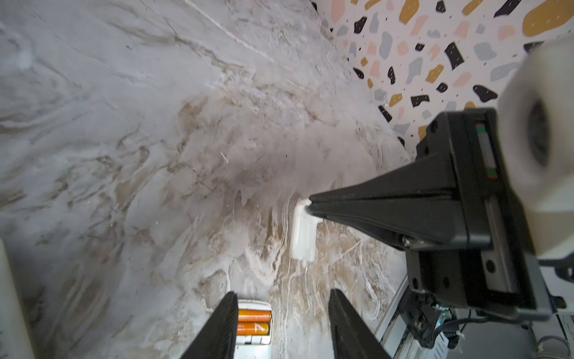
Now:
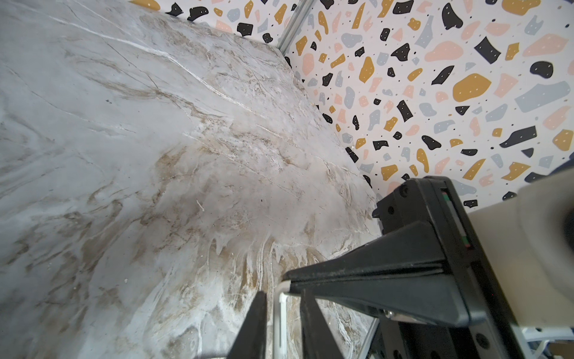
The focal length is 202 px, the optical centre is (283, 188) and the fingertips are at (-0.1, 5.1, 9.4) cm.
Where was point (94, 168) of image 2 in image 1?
[119, 114]
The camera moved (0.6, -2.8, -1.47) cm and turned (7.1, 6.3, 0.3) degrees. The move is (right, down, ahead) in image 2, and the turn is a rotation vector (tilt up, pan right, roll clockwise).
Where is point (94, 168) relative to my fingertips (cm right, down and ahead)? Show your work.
In image 1: (119, 114)
Lens distortion: small, but non-square pixels can throw off triangulation
Depth ≈ 23.1 cm
Right of the camera = (x - centre x) · depth / focal length = (94 - 283) · 23.1 / 202 = -21.6 cm
Down from the camera = (y - centre y) · depth / focal length = (168 - 188) · 23.1 / 202 = -2.3 cm
From the fingertips = (right, down, depth) - fingertips = (-21.6, -2.3, 23.1) - (-0.1, 5.1, 9.4) = (-21.5, -7.4, 13.7) cm
Between the fingers? no
